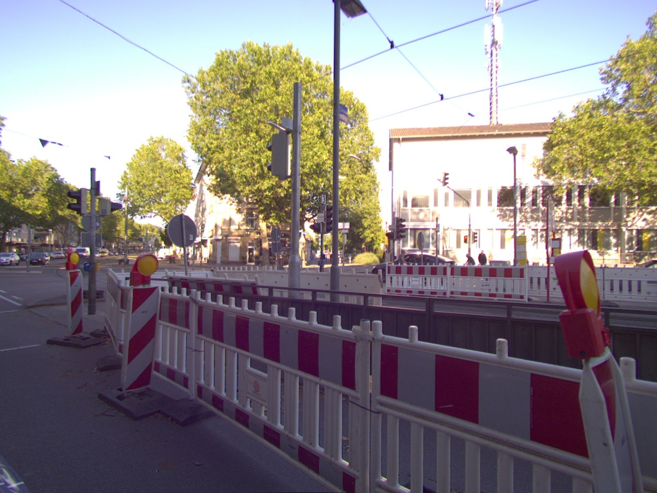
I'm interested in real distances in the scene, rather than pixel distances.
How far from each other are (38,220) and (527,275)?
71.8 metres

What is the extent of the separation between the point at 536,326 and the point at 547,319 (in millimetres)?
1236

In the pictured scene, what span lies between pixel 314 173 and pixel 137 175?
3713 centimetres

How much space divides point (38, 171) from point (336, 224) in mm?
75139

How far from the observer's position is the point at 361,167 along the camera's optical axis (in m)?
51.6

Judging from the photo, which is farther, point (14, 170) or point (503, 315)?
point (14, 170)

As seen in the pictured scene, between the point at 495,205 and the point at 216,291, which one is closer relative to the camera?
the point at 216,291

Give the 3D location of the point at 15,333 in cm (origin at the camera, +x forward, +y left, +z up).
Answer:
(728, 577, -156)

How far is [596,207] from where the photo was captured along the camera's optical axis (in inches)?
1443

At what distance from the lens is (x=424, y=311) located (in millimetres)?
11060

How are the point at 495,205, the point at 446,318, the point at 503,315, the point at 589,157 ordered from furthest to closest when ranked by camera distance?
the point at 495,205 > the point at 589,157 > the point at 503,315 > the point at 446,318

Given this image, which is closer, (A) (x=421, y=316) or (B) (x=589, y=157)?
(A) (x=421, y=316)

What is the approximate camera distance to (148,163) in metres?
56.7

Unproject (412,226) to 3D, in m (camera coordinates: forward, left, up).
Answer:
(38.66, -7.83, 1.79)

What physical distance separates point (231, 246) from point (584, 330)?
159 feet

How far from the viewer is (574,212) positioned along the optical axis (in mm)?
36732

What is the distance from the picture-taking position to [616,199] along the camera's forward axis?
38.7 m

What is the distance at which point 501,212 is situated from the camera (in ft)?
124

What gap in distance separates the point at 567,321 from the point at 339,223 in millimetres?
7154

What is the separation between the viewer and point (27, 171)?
62871mm

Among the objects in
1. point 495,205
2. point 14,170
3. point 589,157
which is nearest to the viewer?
point 589,157

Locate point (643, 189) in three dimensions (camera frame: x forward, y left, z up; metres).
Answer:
(31.66, -23.29, 4.11)

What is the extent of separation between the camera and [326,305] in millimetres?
6584
